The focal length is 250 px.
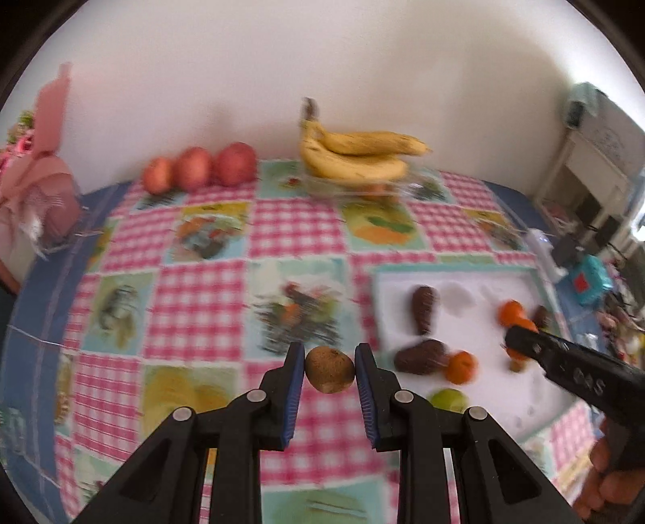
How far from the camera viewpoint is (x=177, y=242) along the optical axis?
0.970ft

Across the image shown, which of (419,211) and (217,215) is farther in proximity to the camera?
(419,211)

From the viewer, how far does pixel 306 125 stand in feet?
0.986

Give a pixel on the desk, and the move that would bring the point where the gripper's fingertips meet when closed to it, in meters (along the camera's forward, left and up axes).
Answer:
(202, 290), offset (0.133, 0.145, 0.026)

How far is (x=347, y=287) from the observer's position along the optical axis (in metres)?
0.285

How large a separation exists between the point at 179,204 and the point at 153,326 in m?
0.214

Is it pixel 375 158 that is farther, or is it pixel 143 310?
pixel 375 158

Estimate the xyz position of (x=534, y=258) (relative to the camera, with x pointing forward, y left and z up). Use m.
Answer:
(0.345, -0.392, 0.048)

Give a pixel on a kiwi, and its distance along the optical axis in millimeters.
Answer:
(329, 369), 115 millimeters

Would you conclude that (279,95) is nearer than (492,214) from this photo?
Yes

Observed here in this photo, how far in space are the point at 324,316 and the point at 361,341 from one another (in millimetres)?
48

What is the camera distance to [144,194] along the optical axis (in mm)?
362

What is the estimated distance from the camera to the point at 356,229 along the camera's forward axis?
0.331 meters

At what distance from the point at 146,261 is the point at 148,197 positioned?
6.84 inches

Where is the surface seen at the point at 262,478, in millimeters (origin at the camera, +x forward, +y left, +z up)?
(166, 58, -174)

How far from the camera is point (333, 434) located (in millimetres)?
197

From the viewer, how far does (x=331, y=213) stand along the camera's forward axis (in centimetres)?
35.0

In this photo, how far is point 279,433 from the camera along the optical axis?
0.218 ft

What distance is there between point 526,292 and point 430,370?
24.8cm
